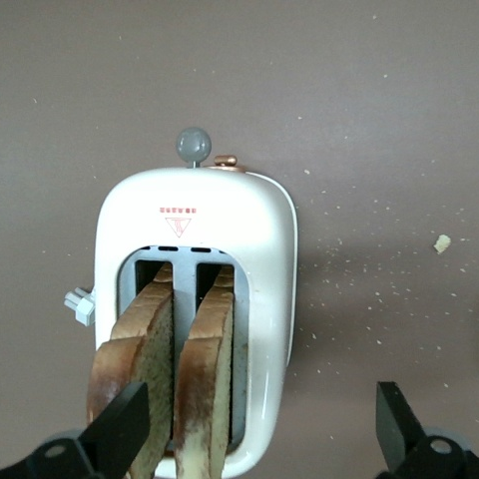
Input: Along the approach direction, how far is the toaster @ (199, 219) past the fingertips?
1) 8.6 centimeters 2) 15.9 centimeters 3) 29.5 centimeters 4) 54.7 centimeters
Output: 1
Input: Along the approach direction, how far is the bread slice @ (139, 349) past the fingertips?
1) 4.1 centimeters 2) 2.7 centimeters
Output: 1
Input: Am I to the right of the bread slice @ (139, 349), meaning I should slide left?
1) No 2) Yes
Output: 2
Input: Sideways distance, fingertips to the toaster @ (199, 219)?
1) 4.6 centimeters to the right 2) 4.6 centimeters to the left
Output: 2
